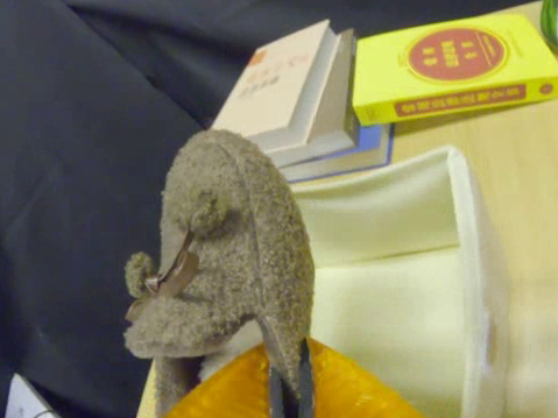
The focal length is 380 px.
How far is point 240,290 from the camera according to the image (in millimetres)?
138

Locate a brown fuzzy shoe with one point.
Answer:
[226,247]

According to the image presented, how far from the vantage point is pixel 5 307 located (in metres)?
0.699

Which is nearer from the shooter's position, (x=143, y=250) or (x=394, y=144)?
(x=394, y=144)

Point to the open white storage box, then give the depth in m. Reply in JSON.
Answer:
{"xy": [471, 273], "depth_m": 0.164}

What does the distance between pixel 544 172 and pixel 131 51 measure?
0.937m

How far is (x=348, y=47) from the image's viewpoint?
528mm

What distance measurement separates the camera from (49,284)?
0.779 metres

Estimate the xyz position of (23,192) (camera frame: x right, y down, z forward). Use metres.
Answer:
(-0.603, -0.025, 0.733)

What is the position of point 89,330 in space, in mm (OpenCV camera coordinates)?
(-492, 369, 834)

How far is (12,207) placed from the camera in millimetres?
718

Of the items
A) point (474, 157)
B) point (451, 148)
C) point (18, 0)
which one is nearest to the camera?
point (451, 148)

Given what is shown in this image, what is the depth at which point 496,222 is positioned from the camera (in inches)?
12.31

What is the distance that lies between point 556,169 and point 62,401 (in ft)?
3.934

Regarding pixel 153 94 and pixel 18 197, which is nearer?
pixel 18 197

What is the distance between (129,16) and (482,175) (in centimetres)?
86.8

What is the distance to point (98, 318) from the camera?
852 mm

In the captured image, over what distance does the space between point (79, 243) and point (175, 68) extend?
1.846ft

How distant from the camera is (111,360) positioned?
86.2 centimetres
